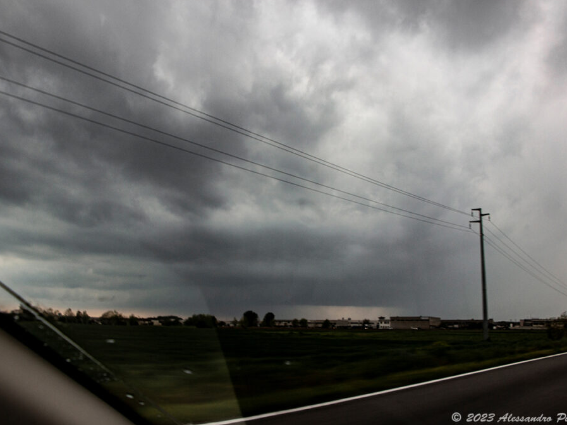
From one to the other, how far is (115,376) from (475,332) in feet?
272

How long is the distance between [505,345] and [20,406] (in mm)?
39274

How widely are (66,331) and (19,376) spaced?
0.51 meters

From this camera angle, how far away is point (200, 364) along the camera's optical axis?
6250 mm

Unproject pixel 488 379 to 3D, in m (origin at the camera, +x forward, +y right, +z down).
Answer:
(14.09, 6.18, 5.06)

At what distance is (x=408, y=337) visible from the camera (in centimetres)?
4935

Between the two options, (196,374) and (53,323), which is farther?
(196,374)

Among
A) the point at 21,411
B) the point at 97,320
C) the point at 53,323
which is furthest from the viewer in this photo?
the point at 97,320

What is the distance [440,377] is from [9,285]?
15.1 metres

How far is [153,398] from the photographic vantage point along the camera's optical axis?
218 inches

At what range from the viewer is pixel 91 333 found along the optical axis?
319 cm

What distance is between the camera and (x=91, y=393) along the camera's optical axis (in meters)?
2.76

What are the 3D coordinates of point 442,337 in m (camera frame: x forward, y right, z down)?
(53.12, 18.09, 14.30)

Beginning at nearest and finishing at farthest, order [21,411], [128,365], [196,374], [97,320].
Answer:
[21,411] < [97,320] < [128,365] < [196,374]

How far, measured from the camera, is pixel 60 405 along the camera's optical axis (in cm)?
250

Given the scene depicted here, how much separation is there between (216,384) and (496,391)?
7.52m

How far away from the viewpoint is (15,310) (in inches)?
95.5

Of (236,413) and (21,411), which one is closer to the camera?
(21,411)

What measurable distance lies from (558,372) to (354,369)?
7.12m

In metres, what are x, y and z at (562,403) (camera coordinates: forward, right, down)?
(9.73, 5.78, 3.98)

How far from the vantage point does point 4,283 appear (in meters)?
2.41

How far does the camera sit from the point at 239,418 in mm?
7151
